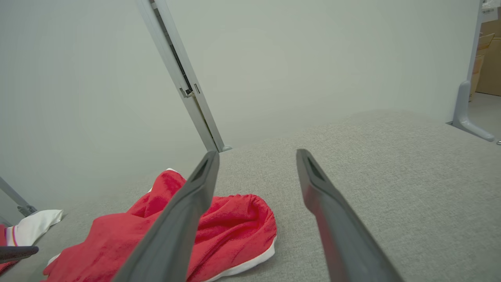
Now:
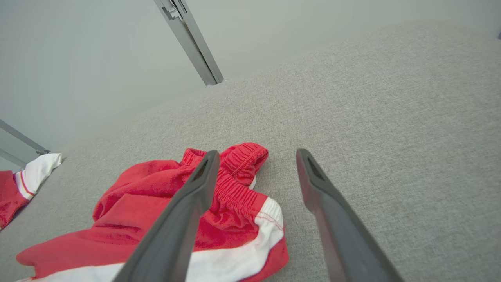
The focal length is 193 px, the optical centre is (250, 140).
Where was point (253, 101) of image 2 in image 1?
[259, 169]
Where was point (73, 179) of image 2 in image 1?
[75, 238]
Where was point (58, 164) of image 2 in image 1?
[57, 221]
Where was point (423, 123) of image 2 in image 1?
[398, 190]
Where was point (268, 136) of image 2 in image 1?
[274, 199]
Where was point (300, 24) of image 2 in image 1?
[291, 107]
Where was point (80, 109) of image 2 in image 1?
[81, 167]
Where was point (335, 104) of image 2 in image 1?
[328, 174]
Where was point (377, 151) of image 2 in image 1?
[366, 213]
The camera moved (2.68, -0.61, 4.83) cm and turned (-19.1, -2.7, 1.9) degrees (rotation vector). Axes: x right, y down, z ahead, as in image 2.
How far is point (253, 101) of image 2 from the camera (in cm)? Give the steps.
In image 1: (259, 169)
Lens distortion: small
With the camera's turn undone = (259, 169) rotated by (19.1, 2.7, -1.9) degrees = (268, 104)
Disparity in x = 268 - 253 = 15 px
Pixels from centre = 268 - 250 = 18 px
Depth = (focal length * move right - pixels from centre * move ahead) / disparity = (193 * 2.68 - 18 * 4.83) / 15 = (517.24 - 86.94) / 15 = 430.3 / 15 = 28.7 cm
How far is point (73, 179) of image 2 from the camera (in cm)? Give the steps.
In image 1: (75, 238)
Lens distortion: too large to triangulate
Depth by eye: about 33.2 cm
